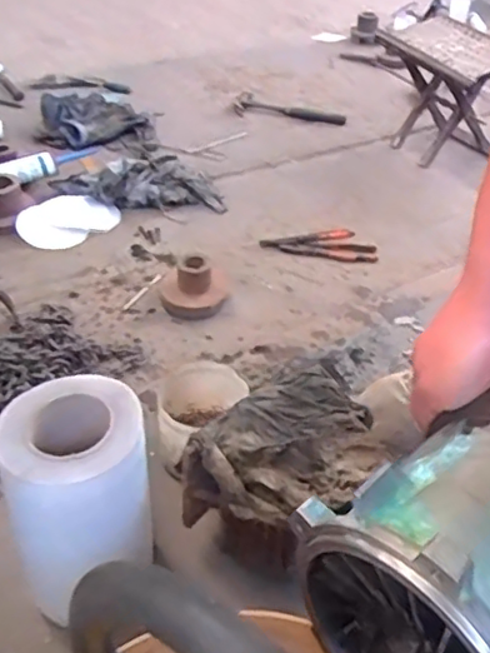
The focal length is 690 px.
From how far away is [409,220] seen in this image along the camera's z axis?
151.8 cm

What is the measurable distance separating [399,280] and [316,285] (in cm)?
17.0

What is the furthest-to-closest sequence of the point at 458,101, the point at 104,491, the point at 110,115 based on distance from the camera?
the point at 110,115
the point at 458,101
the point at 104,491

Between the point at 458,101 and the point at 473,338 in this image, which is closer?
the point at 473,338

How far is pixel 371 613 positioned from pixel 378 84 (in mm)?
2176

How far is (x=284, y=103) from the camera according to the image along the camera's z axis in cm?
217.8

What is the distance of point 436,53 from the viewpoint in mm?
1629

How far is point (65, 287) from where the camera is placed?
1348mm

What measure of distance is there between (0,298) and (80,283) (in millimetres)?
155

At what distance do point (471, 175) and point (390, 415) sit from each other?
3.215 feet

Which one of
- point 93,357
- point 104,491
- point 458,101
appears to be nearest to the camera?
point 104,491

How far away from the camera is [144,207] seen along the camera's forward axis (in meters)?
1.56

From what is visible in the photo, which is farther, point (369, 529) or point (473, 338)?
point (473, 338)

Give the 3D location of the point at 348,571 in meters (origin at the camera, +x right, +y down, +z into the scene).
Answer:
(0.056, 0.128, 0.381)

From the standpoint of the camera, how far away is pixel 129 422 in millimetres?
724

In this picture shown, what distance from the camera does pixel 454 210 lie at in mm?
1549

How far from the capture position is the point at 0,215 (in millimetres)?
1508

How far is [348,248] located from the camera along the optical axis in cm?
144.7

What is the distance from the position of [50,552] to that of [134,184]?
38.61 inches

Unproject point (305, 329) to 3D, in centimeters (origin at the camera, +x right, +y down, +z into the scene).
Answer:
(11.1, 0.4, 125.0)

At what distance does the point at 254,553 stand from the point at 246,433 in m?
0.14

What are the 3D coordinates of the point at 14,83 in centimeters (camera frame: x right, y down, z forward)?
(-76.3, -81.4, 233.6)

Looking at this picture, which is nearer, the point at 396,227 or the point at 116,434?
the point at 116,434
